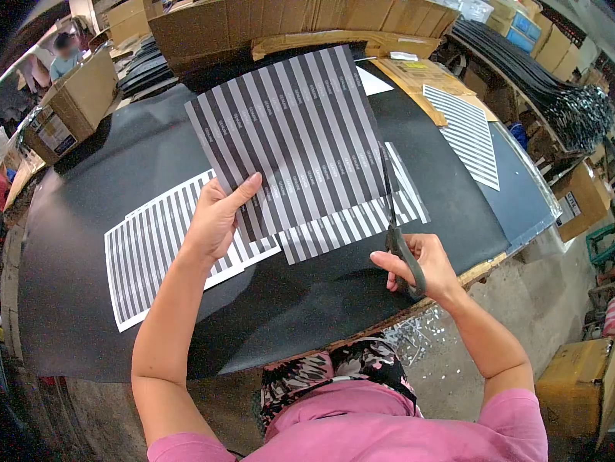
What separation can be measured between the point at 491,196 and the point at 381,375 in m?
0.460

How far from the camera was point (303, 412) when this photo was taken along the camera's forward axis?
336 millimetres

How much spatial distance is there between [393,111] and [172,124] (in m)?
0.548

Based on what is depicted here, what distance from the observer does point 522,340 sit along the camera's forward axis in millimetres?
826

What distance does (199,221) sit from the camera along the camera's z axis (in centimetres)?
24.8

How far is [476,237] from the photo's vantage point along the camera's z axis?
13.89 inches

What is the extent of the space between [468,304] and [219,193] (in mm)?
333

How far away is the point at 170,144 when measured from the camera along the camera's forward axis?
0.455 meters

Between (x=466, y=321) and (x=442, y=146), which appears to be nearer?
(x=466, y=321)

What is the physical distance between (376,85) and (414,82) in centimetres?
16.2

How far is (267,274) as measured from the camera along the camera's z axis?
344 millimetres

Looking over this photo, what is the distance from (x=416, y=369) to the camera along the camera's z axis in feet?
2.958

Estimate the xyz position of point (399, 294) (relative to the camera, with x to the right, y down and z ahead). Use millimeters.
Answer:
(135, 94, 320)

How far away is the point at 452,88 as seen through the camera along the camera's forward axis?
552 mm

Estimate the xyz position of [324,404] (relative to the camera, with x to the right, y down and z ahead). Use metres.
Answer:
(0.025, 0.317, 0.347)

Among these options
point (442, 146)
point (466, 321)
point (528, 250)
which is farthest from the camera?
point (528, 250)

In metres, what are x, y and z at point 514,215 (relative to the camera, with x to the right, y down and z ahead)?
(0.449, -0.033, 0.367)

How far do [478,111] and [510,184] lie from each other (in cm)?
27.5

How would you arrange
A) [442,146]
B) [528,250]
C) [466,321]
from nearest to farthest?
[466,321], [442,146], [528,250]

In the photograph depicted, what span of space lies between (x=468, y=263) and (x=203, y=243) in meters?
0.405

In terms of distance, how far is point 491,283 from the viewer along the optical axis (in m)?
1.046
